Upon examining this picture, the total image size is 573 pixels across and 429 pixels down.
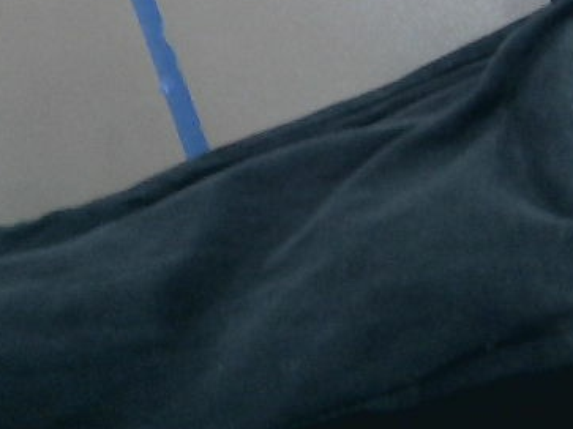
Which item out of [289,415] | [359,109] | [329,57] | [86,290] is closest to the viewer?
[289,415]

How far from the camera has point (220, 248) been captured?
243 mm

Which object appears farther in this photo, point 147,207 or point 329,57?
point 329,57

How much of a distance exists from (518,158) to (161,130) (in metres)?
0.144

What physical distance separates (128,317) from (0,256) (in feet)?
0.224

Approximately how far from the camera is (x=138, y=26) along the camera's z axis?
1.018 feet

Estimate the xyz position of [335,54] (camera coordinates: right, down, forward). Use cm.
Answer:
(2.0, -6.4, 28.8)

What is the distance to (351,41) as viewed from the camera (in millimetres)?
288

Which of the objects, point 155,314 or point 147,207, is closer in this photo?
point 155,314

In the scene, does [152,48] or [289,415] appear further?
[152,48]

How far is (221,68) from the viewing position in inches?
11.68

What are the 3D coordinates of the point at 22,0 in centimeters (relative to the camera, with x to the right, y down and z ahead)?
(-11.9, -9.7, 32.6)

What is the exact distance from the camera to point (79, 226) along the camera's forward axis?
272 mm

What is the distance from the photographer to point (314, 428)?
0.762 feet

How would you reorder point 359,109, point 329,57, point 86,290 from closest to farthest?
point 86,290 < point 359,109 < point 329,57

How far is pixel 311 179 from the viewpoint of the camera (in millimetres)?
248

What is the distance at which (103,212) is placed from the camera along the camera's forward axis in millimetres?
271

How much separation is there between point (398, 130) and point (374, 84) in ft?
0.134

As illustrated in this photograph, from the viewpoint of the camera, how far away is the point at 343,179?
24.5 centimetres

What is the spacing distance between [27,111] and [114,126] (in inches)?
1.63

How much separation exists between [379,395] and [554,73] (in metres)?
0.110

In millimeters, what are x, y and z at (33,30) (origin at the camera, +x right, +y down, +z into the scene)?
(-112, -82, 321)

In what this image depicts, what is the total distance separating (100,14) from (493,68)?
0.574ft
